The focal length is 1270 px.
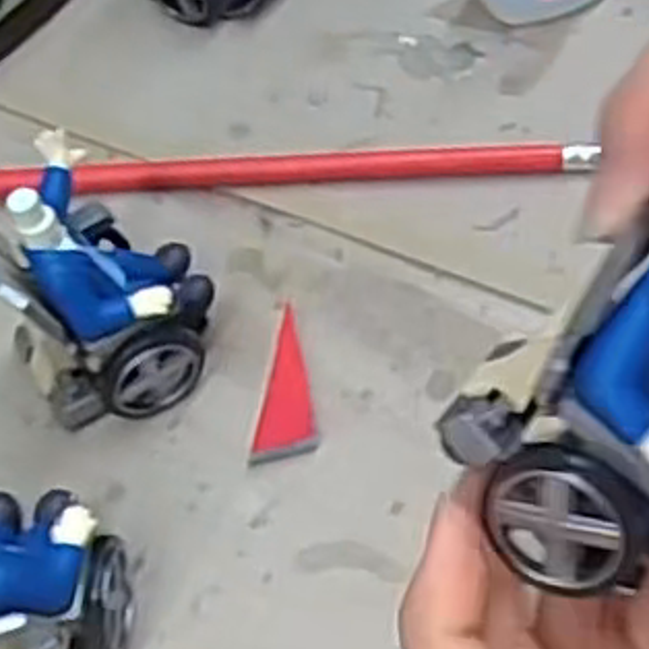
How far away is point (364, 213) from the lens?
35.7cm

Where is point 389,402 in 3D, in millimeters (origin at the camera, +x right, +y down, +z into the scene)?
(16, 19, 323)

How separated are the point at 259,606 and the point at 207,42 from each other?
0.656 ft

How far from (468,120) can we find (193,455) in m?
0.14

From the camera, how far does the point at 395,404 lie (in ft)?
1.06

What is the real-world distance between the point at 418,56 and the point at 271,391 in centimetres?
13.5

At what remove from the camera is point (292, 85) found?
0.40 metres

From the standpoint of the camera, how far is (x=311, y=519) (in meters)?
0.31

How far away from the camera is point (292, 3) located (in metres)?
0.42

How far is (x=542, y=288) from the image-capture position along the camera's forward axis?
336 millimetres

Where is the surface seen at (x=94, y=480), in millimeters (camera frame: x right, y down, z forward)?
(-56, 38, 318)

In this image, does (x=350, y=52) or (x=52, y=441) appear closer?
(x=52, y=441)

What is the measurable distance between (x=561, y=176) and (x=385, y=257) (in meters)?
0.06

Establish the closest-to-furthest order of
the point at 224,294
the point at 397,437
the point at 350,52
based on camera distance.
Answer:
the point at 397,437 → the point at 224,294 → the point at 350,52

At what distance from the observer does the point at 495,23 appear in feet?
1.33

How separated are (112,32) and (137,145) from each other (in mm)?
57

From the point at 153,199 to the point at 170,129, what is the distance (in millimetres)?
32

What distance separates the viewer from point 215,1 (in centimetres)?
41.4

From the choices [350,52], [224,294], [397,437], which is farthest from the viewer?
[350,52]

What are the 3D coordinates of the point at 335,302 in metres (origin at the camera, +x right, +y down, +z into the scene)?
(0.003, -0.006, 0.341)

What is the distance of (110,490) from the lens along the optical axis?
1.033 feet

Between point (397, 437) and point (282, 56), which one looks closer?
point (397, 437)
